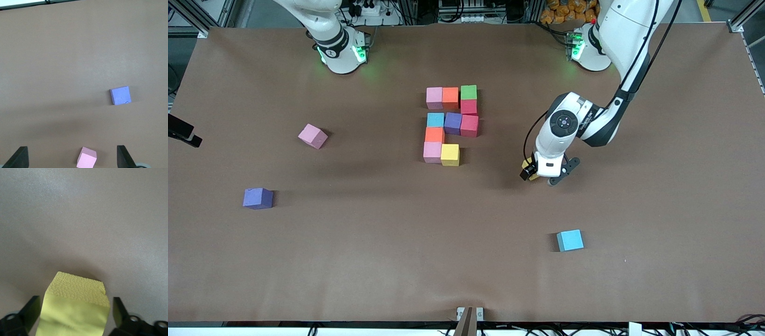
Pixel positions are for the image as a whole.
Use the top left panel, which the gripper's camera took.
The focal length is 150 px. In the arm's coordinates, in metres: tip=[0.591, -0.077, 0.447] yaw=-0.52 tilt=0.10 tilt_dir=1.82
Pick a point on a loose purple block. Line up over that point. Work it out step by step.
Loose purple block: at (121, 95)
Going straight down, the gripper lands at: (86, 102)
Error right in the image ≈ 0.126 m
Error up in the image ≈ 0.031 m
Image right, in the arm's axes = (cos(yaw), sin(yaw)) = (cos(-0.52), sin(-0.52)) = (0.868, -0.497)
Image up, in the arm's axes = (-sin(yaw), cos(yaw)) = (0.497, 0.868)
Move = error right · image right + error up · image up = 0.126 · (0.868, -0.497) + 0.031 · (0.497, 0.868) = (0.125, -0.036) m
Goal = tip + move = (0.591, -0.077) + (0.125, -0.036) = (0.716, -0.113) m
Distance to move = √(0.125² + (-0.036)²) = 0.130 m
Lined up already (within 0.02 m)? 0.130 ≥ 0.02, so no
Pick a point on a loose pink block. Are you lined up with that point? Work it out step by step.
Loose pink block: at (86, 158)
Going straight down, the gripper lands at: (86, 102)
Error right in the image ≈ 0.000 m
Error up in the image ≈ -0.207 m
Image right, in the arm's axes = (cos(yaw), sin(yaw)) = (cos(-0.52), sin(-0.52)) = (0.868, -0.497)
Image up, in the arm's axes = (-sin(yaw), cos(yaw)) = (0.497, 0.868)
Move = error right · image right + error up · image up = 0.000 · (0.868, -0.497) + (-0.207) · (0.497, 0.868) = (-0.103, -0.180) m
Goal = tip + move = (0.591, -0.077) + (-0.103, -0.180) = (0.488, -0.257) m
Distance to move = √((-0.103)² + (-0.180)²) = 0.207 m
Lined up (within 0.02 m)? 0.207 ≥ 0.02, so no
